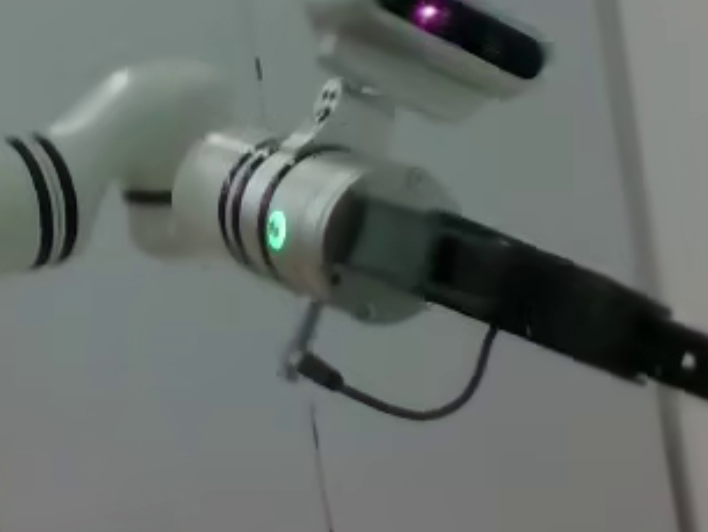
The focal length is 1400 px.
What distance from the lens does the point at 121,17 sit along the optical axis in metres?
1.45

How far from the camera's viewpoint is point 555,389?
1541 millimetres

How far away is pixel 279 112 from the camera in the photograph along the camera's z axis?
4.854 feet

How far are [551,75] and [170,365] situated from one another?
51.0 cm

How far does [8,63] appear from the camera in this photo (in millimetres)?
1457

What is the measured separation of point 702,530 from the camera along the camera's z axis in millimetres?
1538

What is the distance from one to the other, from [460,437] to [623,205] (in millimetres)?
301

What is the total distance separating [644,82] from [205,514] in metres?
0.65

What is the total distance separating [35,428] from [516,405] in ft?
1.70

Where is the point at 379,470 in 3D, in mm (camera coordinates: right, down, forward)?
(26, 219, 1548)

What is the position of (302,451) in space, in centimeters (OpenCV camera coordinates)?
(-5.6, 20.0, 154.2)

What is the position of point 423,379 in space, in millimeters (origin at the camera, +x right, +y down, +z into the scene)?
(74, 121, 1534)

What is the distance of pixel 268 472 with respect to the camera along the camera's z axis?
5.067 feet

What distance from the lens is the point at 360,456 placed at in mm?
1545

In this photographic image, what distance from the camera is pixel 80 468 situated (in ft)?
5.04

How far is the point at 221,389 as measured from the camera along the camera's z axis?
1528mm

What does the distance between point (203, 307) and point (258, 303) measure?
60mm

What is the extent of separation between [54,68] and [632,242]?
0.64m
